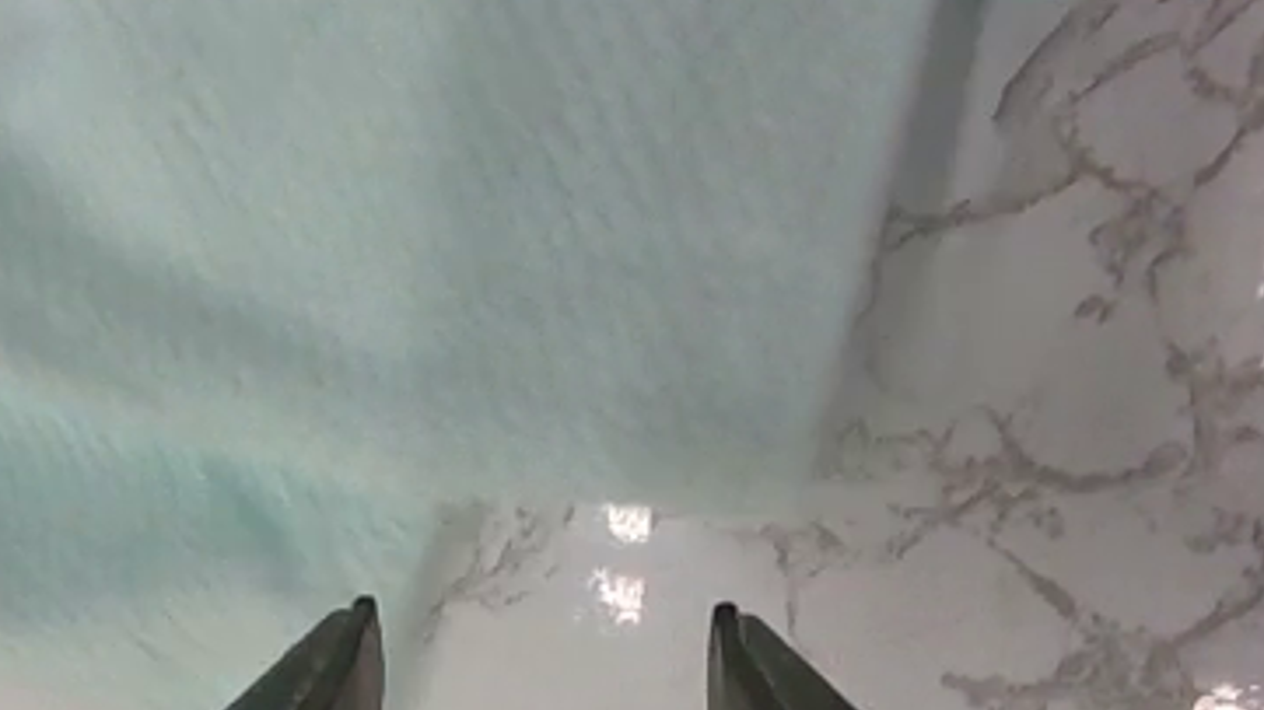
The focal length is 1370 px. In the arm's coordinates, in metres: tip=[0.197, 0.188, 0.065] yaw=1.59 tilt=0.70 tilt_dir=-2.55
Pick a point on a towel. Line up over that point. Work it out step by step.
Towel: pixel (278, 138)
Where the gripper would land: (696, 501)
Error right in the picture ~ -0.058 m
Error up in the picture ~ 0.050 m
Picture right, in the arm's axes = (cos(yaw), sin(yaw)) = (cos(1.59), sin(1.59)) = (-0.019, 1.000)
Picture up, in the arm's axes = (-sin(yaw), cos(yaw)) = (-1.000, -0.019)
Move = error right * picture right + error up * picture up = -0.058 * (-0.019, 1.000) + 0.050 * (-1.000, -0.019) = (-0.049, -0.059) m
Goal = tip + move = (0.197, 0.188) + (-0.049, -0.059) = (0.148, 0.129) m
Length of the move = sqrt((-0.049)**2 + (-0.059)**2) = 0.077 m
Lined up to begin with (within 0.02 m)? 0.077 >= 0.02, so no
